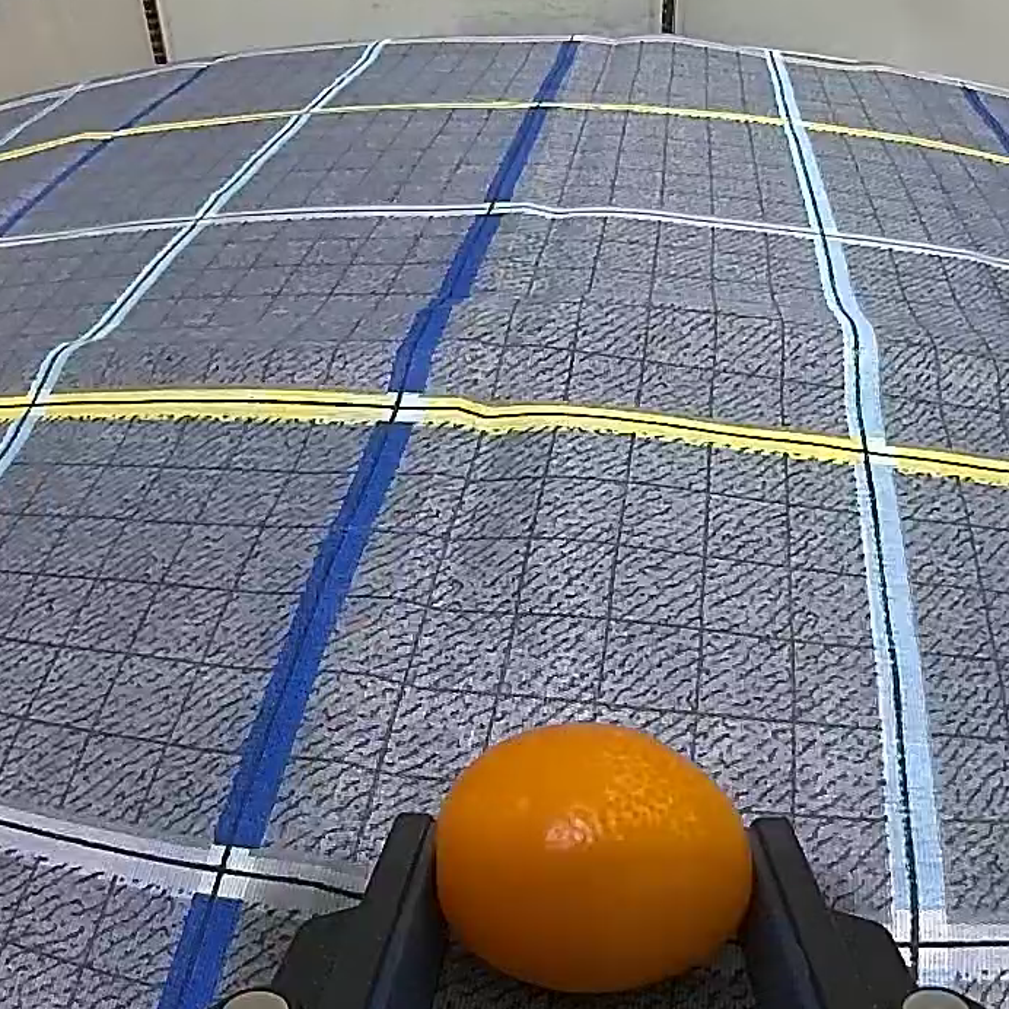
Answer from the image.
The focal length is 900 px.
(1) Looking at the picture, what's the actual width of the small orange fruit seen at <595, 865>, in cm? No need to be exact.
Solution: roughly 4 cm
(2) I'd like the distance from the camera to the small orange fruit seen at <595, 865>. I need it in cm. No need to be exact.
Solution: roughly 10 cm
